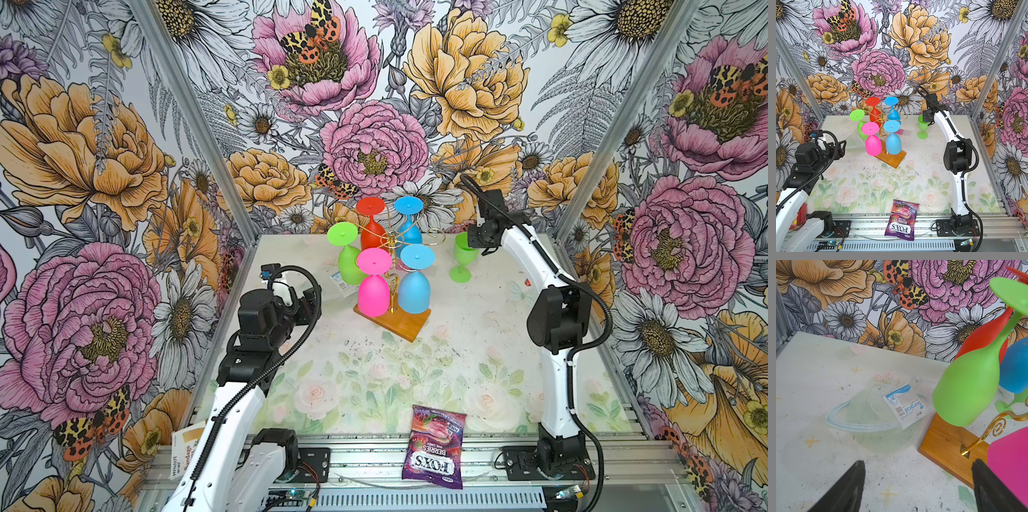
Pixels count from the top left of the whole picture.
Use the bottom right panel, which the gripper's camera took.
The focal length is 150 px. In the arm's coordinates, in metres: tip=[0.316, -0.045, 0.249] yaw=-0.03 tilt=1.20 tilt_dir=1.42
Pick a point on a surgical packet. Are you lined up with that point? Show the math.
Surgical packet: at (905, 405)
Going straight down, the gripper lands at: (879, 504)
Error right in the picture ~ 0.034 m
Error up in the picture ~ 0.212 m
Picture right, in the arm's axes = (cos(yaw), sin(yaw)) = (cos(-0.03), sin(-0.03)) = (1.000, -0.030)
Picture up, in the arm's axes = (-sin(yaw), cos(yaw)) = (0.030, 1.000)
Move = error right * picture right + error up * picture up = 0.034 * (1.000, -0.030) + 0.212 * (0.030, 1.000) = (0.040, 0.211) m
Target = tip + move = (0.316, -0.045) + (0.040, 0.211) = (0.356, 0.166) m
Length of the move = sqrt(0.040**2 + 0.211**2) = 0.215 m
Lined up (within 0.02 m)? 0.215 >= 0.02, so no
